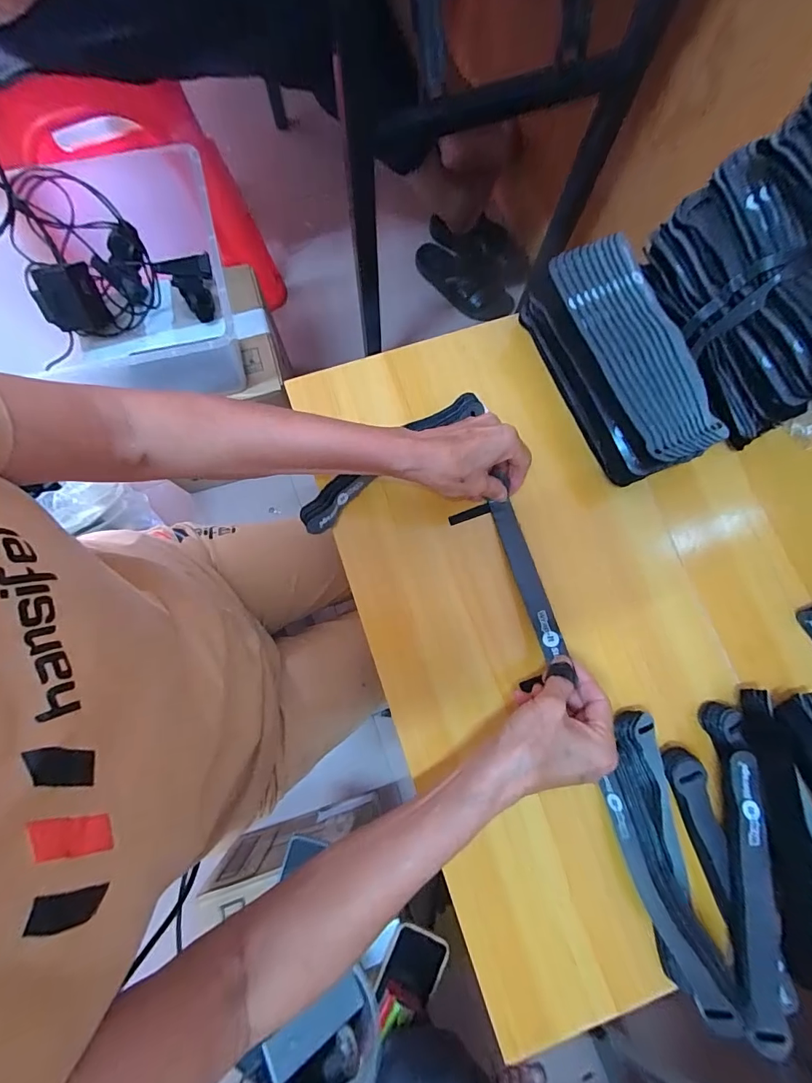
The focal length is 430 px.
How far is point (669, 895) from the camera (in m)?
0.320
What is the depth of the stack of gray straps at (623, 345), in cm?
38.9
